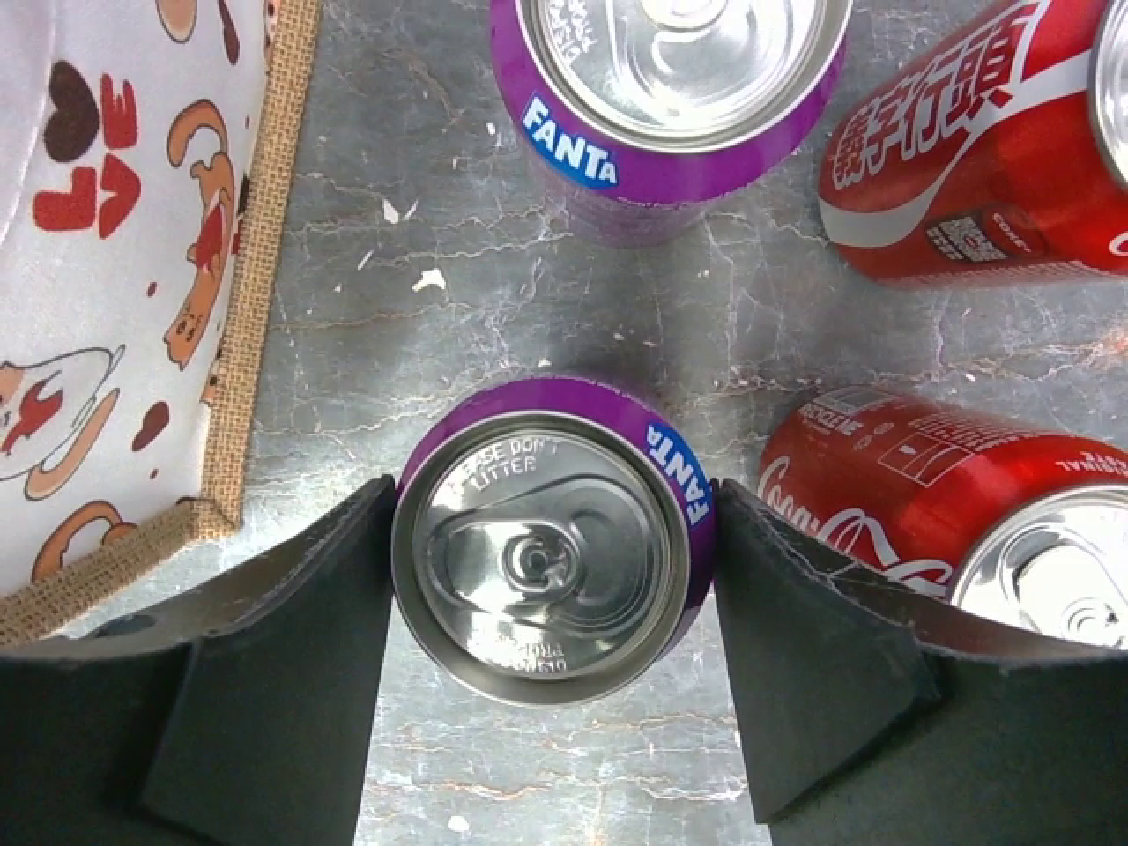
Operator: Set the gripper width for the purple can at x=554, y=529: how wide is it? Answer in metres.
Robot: 0.059 metres
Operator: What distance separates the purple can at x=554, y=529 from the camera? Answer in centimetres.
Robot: 12.0 centimetres
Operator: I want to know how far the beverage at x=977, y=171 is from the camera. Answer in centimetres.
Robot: 13.3 centimetres
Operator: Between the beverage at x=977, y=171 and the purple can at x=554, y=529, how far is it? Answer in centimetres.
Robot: 10.8 centimetres
